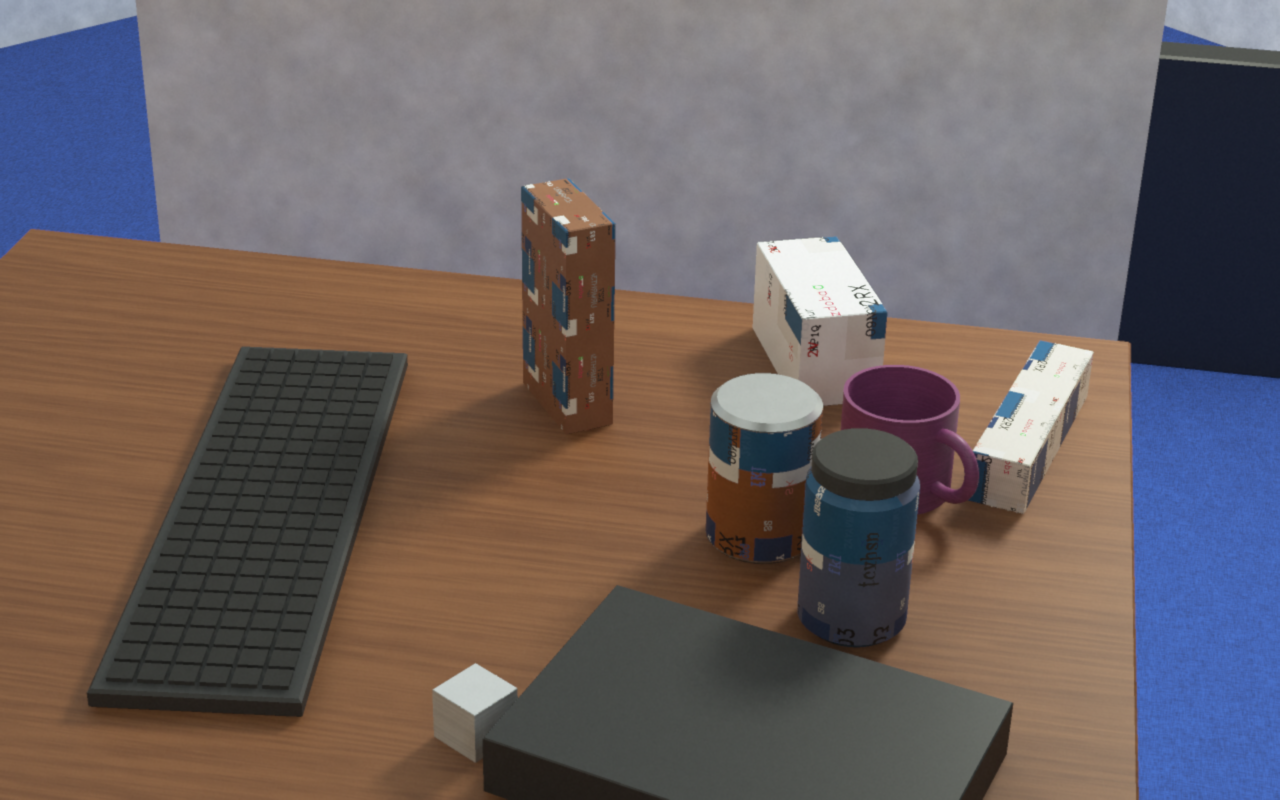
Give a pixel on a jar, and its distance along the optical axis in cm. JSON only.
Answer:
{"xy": [858, 537], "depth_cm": 131.0}

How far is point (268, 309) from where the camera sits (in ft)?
5.711

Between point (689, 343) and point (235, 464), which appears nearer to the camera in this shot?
point (235, 464)

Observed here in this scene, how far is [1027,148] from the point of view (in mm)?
1964

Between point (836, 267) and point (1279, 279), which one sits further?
point (1279, 279)

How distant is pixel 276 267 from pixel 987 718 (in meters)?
0.820

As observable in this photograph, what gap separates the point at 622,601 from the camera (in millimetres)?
1329

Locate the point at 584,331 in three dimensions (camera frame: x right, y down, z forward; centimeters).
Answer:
(-4.0, -4.9, 154.1)

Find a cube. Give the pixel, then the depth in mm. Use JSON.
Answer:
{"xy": [470, 709], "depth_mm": 1240}

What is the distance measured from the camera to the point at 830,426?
1.596 metres

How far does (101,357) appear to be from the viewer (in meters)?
1.666

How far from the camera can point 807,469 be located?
55.47 inches

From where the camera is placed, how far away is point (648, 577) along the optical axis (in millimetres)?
1421

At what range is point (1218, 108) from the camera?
327.8cm

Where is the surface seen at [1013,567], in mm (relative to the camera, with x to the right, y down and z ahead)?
(251, 113, 1439)

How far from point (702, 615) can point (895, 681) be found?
0.129 metres

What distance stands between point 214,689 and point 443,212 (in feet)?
2.954

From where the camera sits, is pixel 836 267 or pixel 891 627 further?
pixel 836 267

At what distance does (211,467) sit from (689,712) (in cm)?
44.2
